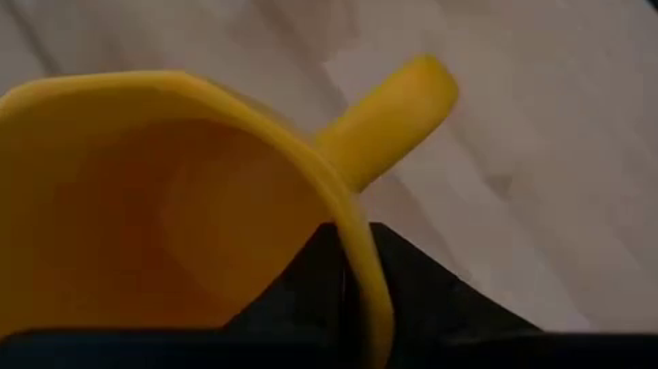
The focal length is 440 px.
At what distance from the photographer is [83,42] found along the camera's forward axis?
0.36m

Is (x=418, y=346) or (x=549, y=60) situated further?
(x=549, y=60)

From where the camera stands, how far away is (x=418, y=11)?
1.021 feet

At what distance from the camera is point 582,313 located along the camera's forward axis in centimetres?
28.4

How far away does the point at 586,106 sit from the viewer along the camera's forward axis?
290mm

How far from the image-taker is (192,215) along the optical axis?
136mm

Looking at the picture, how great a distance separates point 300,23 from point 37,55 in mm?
232

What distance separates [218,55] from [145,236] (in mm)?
237

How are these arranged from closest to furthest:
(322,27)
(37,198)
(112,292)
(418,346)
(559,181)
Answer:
(418,346)
(37,198)
(112,292)
(559,181)
(322,27)

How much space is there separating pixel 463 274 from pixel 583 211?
86 mm

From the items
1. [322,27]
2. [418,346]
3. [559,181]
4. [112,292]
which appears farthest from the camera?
[322,27]

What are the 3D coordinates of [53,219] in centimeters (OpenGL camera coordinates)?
(-6.6, -0.8, -10.4)

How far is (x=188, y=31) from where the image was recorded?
1.121ft

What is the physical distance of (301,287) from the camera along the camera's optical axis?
0.235 feet

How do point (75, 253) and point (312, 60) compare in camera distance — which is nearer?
point (75, 253)

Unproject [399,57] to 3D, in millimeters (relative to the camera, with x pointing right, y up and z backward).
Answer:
(50, 90, -312)

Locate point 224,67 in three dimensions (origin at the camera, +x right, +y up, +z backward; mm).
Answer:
(-81, 90, -335)

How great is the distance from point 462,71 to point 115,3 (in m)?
0.28

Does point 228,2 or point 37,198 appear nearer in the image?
point 37,198

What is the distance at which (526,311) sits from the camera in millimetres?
290

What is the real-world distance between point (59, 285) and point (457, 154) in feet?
0.83

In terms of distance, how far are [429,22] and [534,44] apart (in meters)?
0.07

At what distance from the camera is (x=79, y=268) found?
0.11 m
